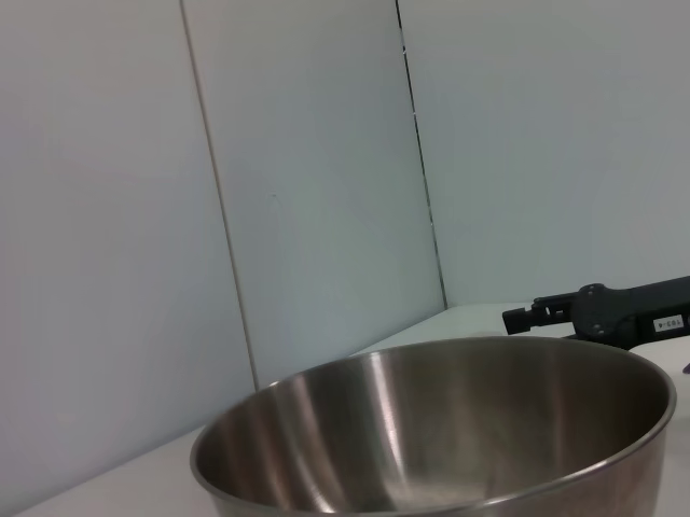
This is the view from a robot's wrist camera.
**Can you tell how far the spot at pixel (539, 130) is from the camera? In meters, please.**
0.849 meters.

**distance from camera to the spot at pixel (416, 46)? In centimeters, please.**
93.3 centimeters.

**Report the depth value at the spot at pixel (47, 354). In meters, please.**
0.537 meters.

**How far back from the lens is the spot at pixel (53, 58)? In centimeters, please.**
54.7 centimeters.

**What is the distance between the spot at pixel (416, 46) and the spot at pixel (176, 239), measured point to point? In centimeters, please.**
49.3 centimeters.

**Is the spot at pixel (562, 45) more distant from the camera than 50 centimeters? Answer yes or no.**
Yes.

